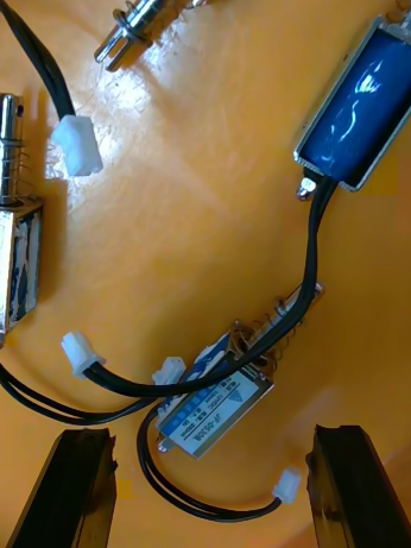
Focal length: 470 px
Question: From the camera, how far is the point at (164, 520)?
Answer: 149 mm.

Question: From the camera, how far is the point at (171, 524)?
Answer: 150 mm.

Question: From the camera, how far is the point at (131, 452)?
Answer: 140 mm.

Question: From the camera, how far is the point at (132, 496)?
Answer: 147 mm.

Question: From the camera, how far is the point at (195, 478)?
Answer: 141 mm.

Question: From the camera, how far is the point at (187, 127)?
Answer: 101 mm.

